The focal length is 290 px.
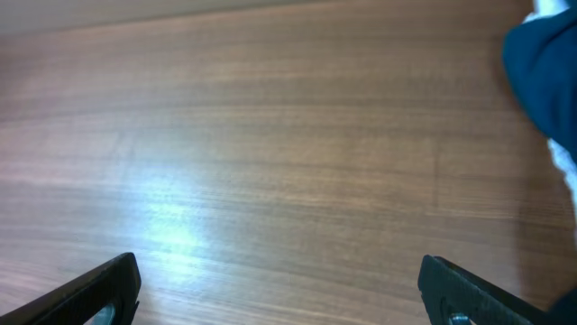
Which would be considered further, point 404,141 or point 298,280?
point 404,141

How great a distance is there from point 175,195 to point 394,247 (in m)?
0.29

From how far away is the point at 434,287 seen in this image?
8.8 centimetres

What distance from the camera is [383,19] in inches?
18.73

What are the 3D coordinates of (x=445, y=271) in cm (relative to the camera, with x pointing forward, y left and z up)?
(8.2, -4.5, -3.1)

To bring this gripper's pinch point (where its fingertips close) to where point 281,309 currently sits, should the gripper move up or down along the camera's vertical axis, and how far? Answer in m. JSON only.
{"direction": "down", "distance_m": 0.126}

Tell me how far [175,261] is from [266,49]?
362 millimetres

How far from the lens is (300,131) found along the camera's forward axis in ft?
1.35

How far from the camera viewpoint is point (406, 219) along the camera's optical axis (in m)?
0.33

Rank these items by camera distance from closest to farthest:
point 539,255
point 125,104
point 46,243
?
point 539,255 < point 46,243 < point 125,104

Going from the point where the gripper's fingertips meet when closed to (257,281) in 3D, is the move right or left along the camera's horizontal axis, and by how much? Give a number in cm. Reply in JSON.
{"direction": "left", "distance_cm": 3.2}

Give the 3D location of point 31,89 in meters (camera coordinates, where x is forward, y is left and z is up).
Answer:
(0.600, 0.528, 0.148)

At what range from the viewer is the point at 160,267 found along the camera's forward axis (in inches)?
14.46

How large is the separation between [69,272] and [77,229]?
59 mm

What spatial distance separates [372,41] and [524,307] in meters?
0.46

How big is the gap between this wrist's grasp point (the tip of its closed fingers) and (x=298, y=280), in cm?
25.2

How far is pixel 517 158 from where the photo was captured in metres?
0.33

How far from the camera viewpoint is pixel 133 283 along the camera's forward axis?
92mm

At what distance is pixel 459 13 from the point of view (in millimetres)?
448

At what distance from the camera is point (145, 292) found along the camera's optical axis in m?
0.36

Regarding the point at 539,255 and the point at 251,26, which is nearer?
the point at 539,255

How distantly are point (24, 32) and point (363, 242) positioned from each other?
0.91 m

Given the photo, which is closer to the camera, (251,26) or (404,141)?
(404,141)

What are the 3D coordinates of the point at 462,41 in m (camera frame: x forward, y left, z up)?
(0.423, -0.259, 0.174)

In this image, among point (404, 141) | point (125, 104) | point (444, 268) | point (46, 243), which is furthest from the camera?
point (125, 104)

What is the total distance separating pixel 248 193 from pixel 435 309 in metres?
0.32

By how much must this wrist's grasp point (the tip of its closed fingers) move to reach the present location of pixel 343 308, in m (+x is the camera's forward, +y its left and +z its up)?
(0.211, -0.060, -0.119)
